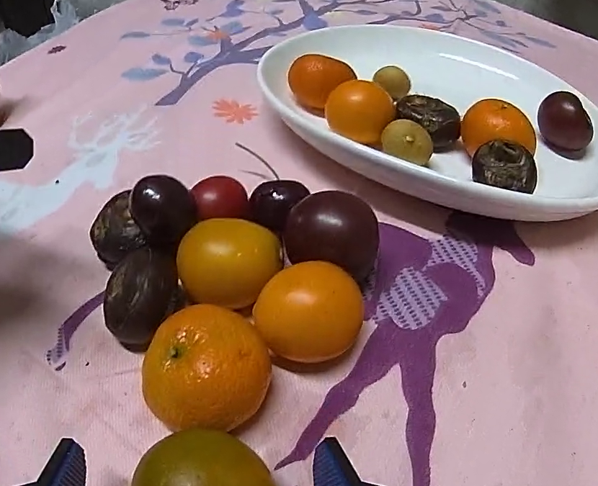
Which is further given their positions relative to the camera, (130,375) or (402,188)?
(402,188)

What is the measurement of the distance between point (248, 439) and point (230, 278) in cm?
5.8

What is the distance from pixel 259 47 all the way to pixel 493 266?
1.015ft

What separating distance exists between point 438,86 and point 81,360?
12.44 inches

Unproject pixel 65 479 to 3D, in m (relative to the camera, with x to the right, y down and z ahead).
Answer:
(-0.054, 0.055, 0.082)

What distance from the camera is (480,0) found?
1.838 ft

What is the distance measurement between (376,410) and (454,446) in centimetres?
3.1

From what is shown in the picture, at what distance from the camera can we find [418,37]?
1.188ft

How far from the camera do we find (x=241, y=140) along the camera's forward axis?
27.0cm

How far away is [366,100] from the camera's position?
0.766ft

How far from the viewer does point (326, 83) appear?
0.263m

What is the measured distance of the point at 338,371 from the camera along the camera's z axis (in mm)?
158

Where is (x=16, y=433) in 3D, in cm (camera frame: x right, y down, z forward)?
(-10.5, 6.9, 12.9)

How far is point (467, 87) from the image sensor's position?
12.96 inches

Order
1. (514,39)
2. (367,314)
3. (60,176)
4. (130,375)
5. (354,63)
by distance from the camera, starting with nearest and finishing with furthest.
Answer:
(130,375) < (367,314) < (60,176) < (354,63) < (514,39)

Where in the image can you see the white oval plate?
(581, 189)

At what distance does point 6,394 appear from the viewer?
142mm

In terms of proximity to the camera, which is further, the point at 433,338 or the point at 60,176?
the point at 60,176
